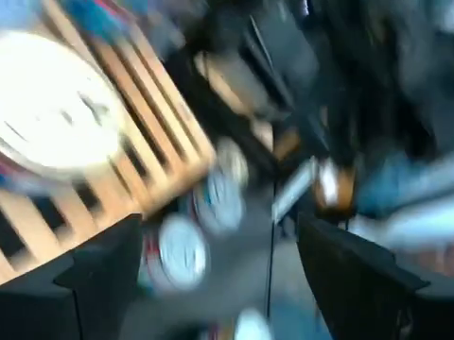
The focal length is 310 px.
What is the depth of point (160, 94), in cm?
28.6
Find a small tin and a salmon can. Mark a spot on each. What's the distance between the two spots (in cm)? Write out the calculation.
Small tin: pixel (213, 203), depth ≈ 44.3 cm
Salmon can: pixel (36, 124), depth ≈ 14.6 cm
Difference in the image plane ≈ 12.2 cm
Depth difference = 44.3 - 14.6 = 29.7 cm
Straight-line distance = sqrt(difference in the image plane^2 + depth difference^2) = sqrt(12.2^2 + 29.7^2) = 32.1 cm
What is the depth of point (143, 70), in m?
0.282
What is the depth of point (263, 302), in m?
0.549
